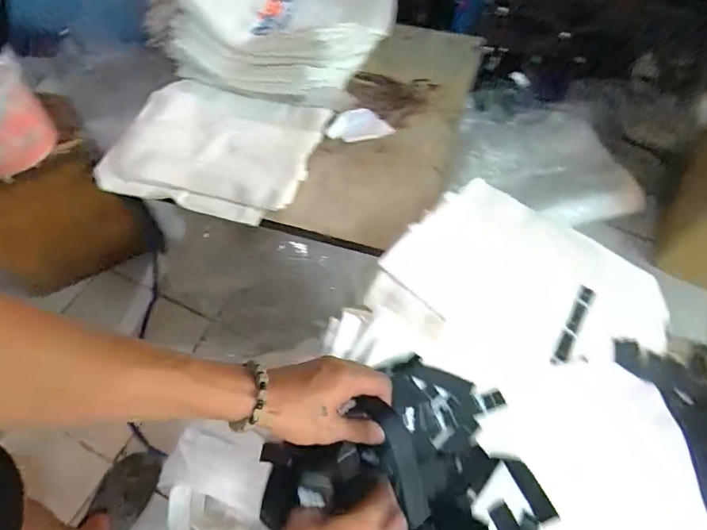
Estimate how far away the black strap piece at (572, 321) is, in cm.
78.9
